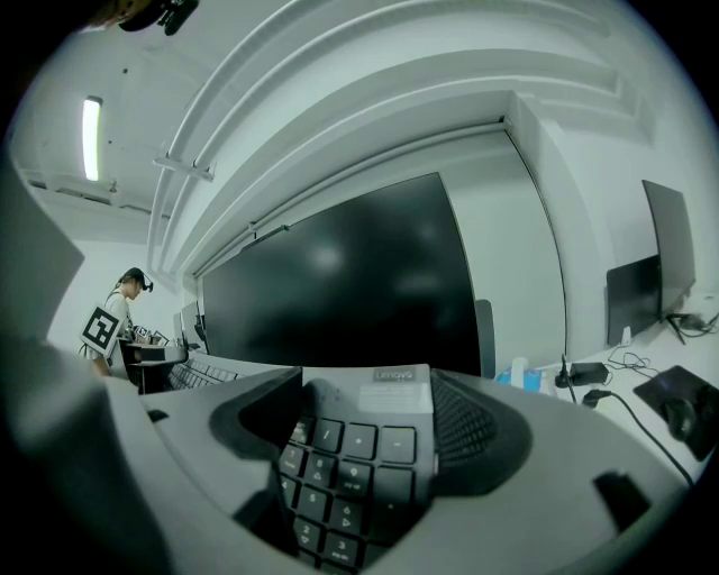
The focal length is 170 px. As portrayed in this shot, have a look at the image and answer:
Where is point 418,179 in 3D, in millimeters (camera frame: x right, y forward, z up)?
(64, 168, 120)

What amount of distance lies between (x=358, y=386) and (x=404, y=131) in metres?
1.004

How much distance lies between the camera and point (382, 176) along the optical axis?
794 millimetres

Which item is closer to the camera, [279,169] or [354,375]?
[354,375]

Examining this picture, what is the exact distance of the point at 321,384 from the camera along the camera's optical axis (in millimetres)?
88

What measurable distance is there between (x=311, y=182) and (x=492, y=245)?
103.1 centimetres

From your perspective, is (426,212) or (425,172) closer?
(426,212)

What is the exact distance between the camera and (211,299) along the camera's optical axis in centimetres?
32.4

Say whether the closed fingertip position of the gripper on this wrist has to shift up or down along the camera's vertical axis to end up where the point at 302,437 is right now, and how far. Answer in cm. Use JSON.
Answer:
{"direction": "down", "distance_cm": 2.4}

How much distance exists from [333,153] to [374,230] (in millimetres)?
850

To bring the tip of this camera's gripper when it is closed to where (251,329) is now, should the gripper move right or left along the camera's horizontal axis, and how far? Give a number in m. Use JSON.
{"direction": "left", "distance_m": 0.184}

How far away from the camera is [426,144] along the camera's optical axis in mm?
678

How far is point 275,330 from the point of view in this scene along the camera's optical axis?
0.233 metres

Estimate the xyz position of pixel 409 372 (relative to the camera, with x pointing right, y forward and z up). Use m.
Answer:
(0.025, 0.082, -0.046)

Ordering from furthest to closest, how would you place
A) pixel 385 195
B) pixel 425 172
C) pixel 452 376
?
pixel 425 172 > pixel 385 195 > pixel 452 376

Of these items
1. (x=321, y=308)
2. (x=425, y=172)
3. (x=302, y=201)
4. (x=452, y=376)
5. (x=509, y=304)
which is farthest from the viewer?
(x=302, y=201)

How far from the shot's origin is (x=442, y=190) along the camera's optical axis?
0.158 meters

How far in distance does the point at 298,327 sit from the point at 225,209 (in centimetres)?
163.9

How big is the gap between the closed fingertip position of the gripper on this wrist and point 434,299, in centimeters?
10.1

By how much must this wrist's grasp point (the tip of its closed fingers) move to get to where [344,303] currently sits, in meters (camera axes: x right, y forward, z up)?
(-0.013, 0.086, 0.032)

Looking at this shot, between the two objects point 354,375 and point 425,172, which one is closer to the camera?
point 354,375

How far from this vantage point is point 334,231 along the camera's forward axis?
20.3cm

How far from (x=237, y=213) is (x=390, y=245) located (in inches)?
53.99

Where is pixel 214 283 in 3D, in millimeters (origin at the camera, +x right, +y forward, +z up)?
(-344, 322, 5)

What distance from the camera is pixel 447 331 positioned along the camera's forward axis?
0.496 feet

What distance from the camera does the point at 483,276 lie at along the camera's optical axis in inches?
24.26

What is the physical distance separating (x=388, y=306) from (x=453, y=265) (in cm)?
7.7
